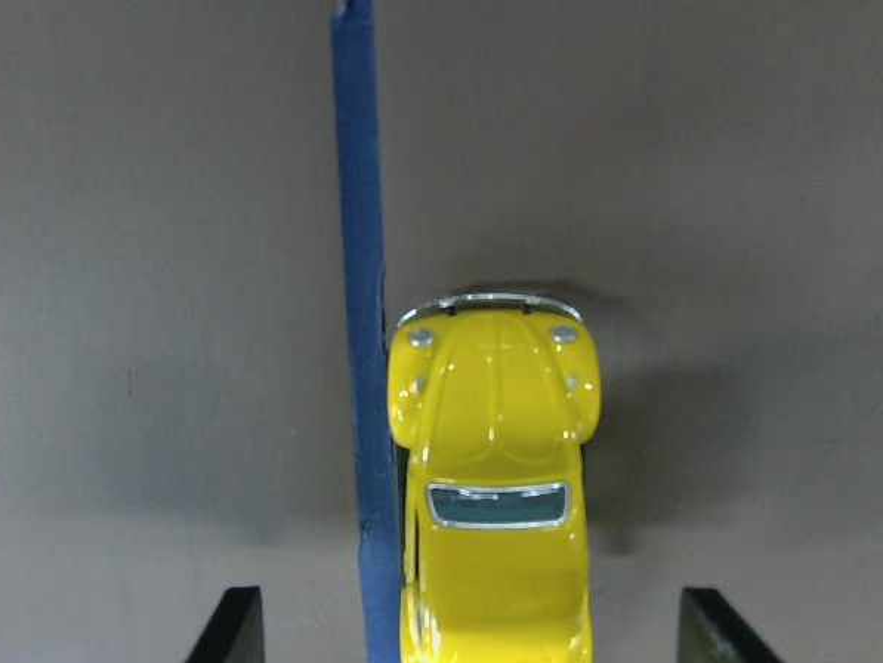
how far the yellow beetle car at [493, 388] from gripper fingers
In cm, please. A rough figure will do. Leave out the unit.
5
